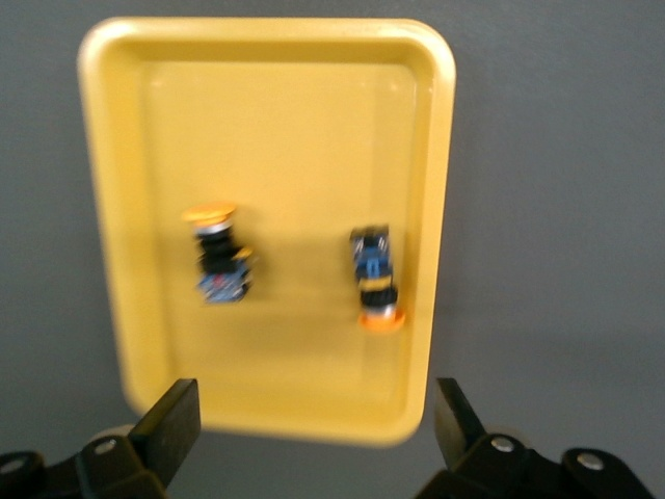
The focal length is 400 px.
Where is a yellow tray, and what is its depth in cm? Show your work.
Position in the image: (310, 124)
Edge pixels: (101, 227), (440, 233)
Size in pixels = sqrt((440 - 101)^2 + (233 - 227)^2) = 339 px
Actual size: about 27.1 cm
Distance from the camera = focal length * actual size / size in pixels = 400 * 27.1 / 339 = 32.0 cm
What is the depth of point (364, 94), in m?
0.30
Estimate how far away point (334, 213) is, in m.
0.33
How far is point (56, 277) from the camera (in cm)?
37.7
